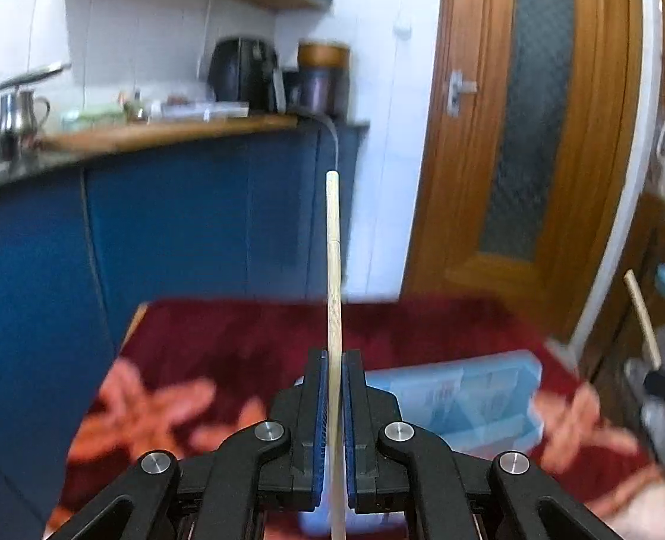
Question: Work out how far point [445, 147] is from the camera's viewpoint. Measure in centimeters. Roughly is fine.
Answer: 132

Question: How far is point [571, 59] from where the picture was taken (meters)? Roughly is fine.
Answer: 1.01

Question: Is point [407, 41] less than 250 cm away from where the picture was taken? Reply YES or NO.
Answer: YES.

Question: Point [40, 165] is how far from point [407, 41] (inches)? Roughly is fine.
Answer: 55

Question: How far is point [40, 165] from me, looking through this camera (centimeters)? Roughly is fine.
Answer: 42

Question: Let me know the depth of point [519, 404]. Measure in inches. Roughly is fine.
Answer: 11

